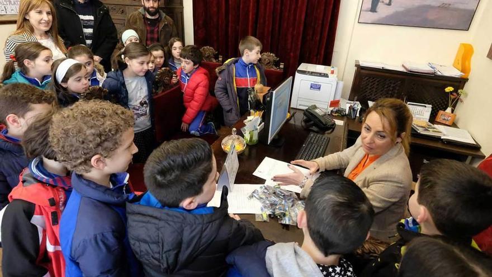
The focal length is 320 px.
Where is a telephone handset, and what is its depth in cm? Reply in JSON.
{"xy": [319, 117], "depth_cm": 229.9}
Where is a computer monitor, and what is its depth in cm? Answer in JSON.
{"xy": [275, 110], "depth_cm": 187.4}
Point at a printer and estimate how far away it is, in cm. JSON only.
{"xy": [313, 87], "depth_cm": 260.5}
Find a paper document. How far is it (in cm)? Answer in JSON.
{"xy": [239, 200], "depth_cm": 155.3}
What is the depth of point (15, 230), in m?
1.227
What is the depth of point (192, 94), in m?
2.845
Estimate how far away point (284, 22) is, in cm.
336.0
